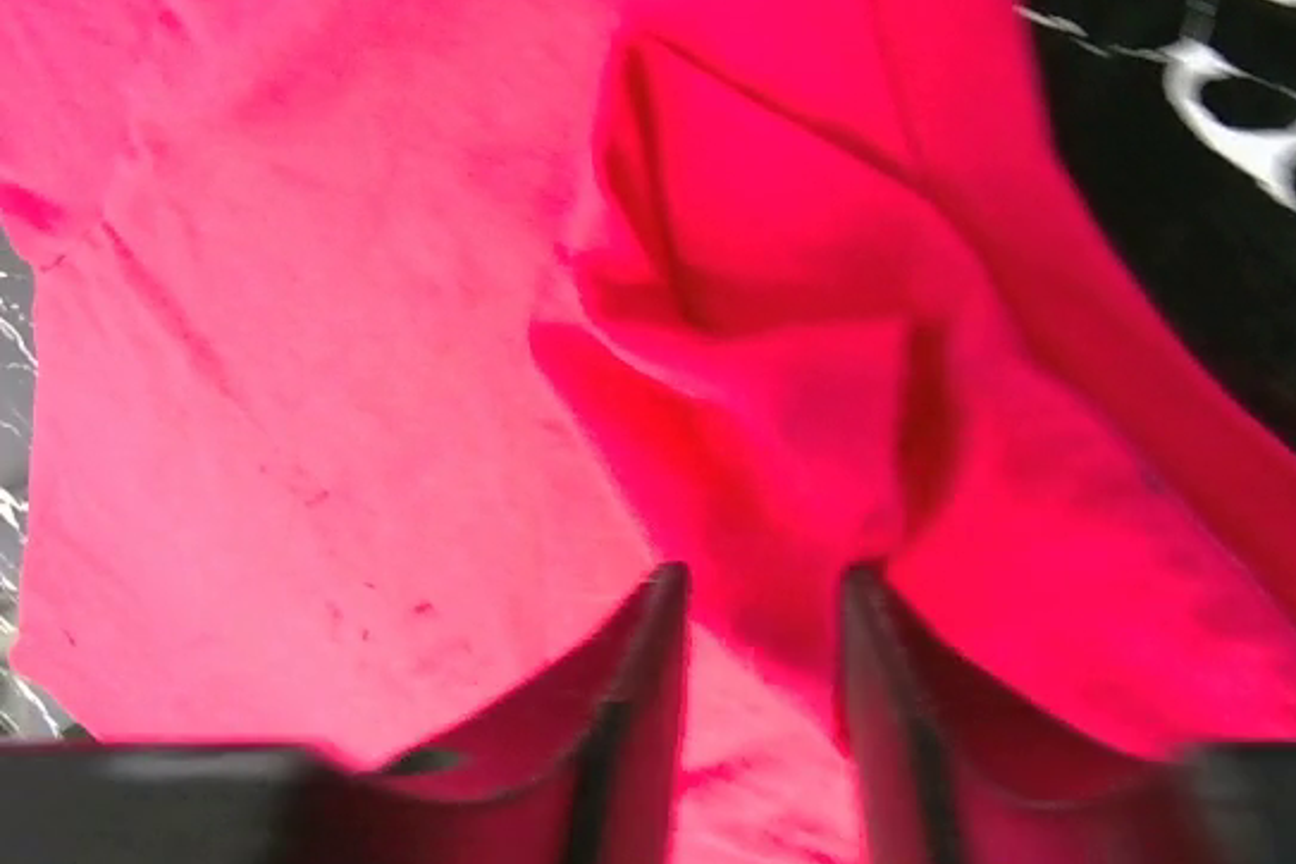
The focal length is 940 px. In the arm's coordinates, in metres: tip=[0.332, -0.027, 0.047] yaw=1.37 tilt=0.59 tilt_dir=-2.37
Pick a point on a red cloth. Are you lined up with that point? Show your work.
Red cloth: at (406, 371)
Spot straight below the gripper: (772, 576)
Gap right in the image ≈ -0.118 m
Gap up in the image ≈ -0.004 m
Image right, in the arm's axes = (cos(yaw), sin(yaw)) = (cos(1.37), sin(1.37)) = (0.199, 0.980)
Image up, in the arm's axes = (-sin(yaw), cos(yaw)) = (-0.980, 0.199)
Move = gap right × image right + gap up × image up = -0.118 × (0.199, 0.980) + (-0.004) × (-0.980, 0.199) = (-0.020, -0.116) m
New position = tip + move = (0.332, -0.027) + (-0.020, -0.116) = (0.312, -0.143) m
Length of the move = √((-0.020)² + (-0.116)²) = 0.118 m
Lined up (within 0.02 m)? 0.118 ≥ 0.02, so no
